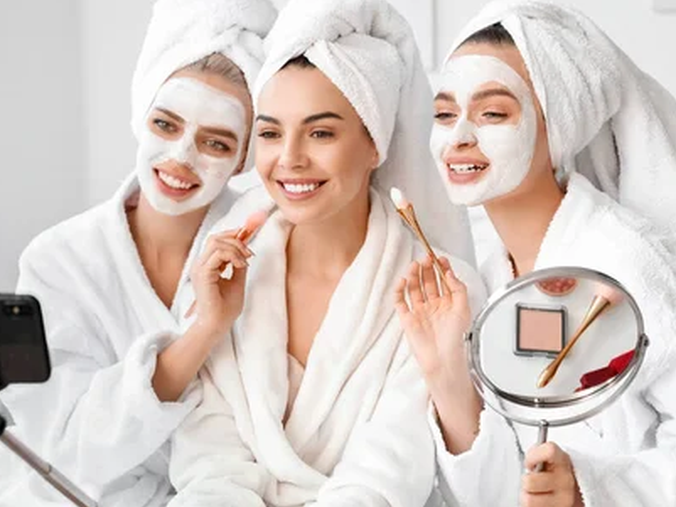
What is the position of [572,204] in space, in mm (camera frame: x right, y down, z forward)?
(255, -53, 1229)

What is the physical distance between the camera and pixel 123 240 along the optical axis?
150 cm

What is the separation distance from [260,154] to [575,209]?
382 millimetres

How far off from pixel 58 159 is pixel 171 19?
1.33m

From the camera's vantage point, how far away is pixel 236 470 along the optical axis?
133 cm

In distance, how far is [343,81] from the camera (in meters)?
1.31

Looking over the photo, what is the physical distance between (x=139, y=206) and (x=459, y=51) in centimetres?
53

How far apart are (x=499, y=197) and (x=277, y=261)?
31 cm

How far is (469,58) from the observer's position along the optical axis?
49.0 inches

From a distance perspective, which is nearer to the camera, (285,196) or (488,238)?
(285,196)

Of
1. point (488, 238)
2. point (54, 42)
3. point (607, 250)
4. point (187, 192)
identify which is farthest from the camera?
point (54, 42)

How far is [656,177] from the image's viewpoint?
124 centimetres

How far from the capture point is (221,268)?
1348 millimetres

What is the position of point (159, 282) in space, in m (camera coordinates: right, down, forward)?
(-0.24, 0.04, 1.52)

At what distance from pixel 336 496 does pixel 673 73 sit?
1.69 m

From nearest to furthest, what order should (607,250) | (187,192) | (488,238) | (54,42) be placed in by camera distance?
(607,250) → (187,192) → (488,238) → (54,42)

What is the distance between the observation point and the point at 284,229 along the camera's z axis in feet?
4.73

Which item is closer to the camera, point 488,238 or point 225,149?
point 225,149

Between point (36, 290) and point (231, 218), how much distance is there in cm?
27

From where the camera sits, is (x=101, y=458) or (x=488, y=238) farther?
(x=488, y=238)

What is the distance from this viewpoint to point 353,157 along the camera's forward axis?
1337 mm

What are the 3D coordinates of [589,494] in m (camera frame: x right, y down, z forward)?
(0.23, 0.22, 1.04)

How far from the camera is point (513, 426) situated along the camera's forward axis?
4.13 ft
